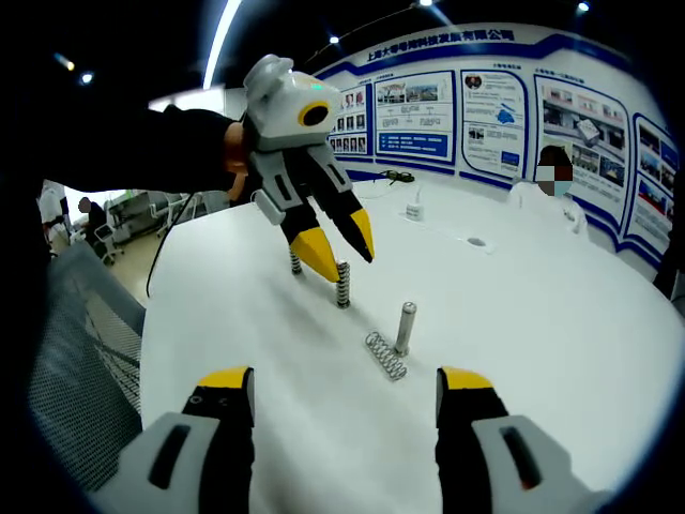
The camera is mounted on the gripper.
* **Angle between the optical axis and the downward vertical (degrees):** 62°
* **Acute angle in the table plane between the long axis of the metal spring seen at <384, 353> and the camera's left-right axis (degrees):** 67°
